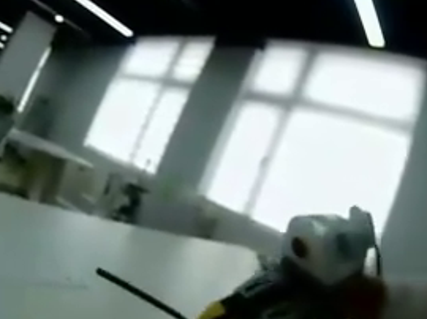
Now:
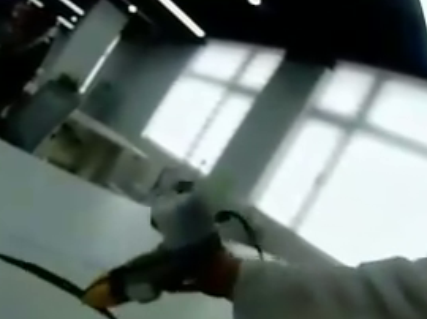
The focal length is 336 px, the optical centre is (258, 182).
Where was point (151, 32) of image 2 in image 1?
[80, 39]
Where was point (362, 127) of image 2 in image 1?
[300, 102]
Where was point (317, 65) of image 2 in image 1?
[247, 48]
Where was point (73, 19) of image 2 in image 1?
[3, 38]
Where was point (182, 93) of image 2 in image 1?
[118, 96]
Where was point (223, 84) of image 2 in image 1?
[157, 80]
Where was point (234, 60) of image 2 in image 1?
[165, 55]
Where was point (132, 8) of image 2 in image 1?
[58, 18]
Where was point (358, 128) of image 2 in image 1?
[296, 104]
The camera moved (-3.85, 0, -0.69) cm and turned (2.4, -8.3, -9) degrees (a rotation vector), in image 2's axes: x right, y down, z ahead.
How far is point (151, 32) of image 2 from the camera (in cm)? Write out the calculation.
Match in image 1: (80, 39)
Lens distortion: too large to triangulate
Depth ~ 543.8 cm
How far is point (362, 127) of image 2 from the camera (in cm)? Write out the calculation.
Match in image 1: (300, 102)
Lens distortion: too large to triangulate
Depth ~ 280.2 cm
